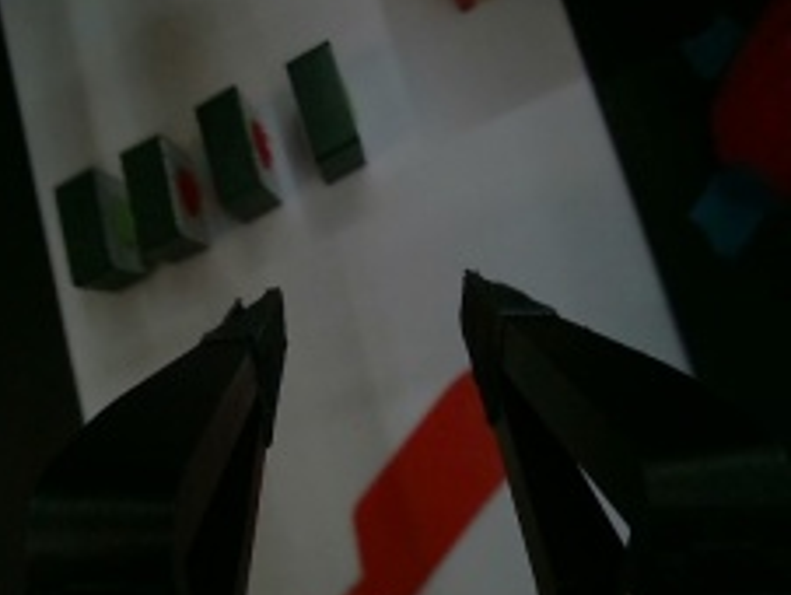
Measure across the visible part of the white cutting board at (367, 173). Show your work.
Real span ≈ 27.2 cm
Edges: (72, 346), (577, 52)
Apparent span = √((577 − 72)² + (346 − 52)²) = 584 px
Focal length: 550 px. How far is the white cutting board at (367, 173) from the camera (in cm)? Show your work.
Depth = focal length × real span ÷ apparent span = 550 × 27.2 ÷ 584 = 25.6 cm
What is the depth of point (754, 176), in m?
0.243
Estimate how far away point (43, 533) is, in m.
0.069
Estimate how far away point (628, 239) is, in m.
0.247
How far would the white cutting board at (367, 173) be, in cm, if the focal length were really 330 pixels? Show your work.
Depth = focal length × real span ÷ apparent span = 330 × 27.2 ÷ 584 = 15.4 cm
